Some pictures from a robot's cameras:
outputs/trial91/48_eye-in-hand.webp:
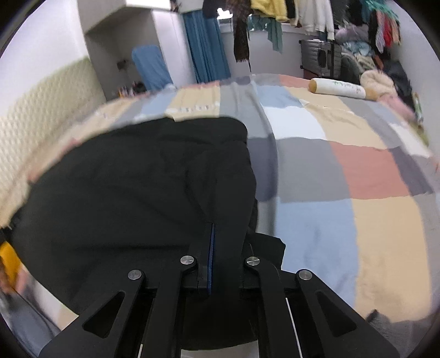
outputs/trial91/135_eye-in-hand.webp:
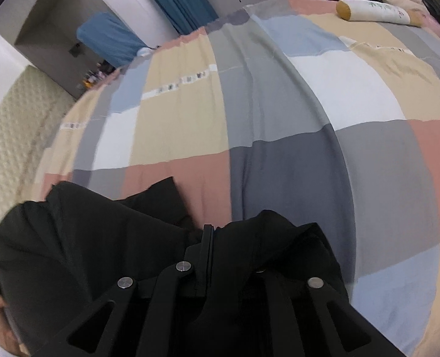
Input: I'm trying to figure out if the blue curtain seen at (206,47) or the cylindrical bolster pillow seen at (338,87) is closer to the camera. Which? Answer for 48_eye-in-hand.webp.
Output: Of the blue curtain seen at (206,47) and the cylindrical bolster pillow seen at (338,87), the camera is closer to the cylindrical bolster pillow.
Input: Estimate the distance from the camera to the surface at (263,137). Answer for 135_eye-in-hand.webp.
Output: The surface at (263,137) sits 24.2 centimetres from the camera.
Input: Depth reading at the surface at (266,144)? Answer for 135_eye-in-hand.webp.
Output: Looking through the camera, the surface at (266,144) is about 23.6 centimetres away.
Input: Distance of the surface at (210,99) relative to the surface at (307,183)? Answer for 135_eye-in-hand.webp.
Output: As the crow flies, the surface at (307,183) to the surface at (210,99) is 22.4 centimetres.
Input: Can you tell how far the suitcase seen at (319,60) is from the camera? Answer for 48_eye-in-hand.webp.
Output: The suitcase seen at (319,60) is at a depth of 110.6 centimetres.
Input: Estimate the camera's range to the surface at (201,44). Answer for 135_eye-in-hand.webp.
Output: The camera sees the surface at (201,44) at a depth of 43.0 centimetres.
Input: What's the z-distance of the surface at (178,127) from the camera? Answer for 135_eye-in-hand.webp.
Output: The camera sees the surface at (178,127) at a depth of 33.0 centimetres.
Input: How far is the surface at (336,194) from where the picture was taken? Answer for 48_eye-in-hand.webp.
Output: The distance between the lens and the surface at (336,194) is 24.3 centimetres.
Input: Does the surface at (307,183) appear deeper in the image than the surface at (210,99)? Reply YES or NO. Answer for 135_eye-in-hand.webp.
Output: NO
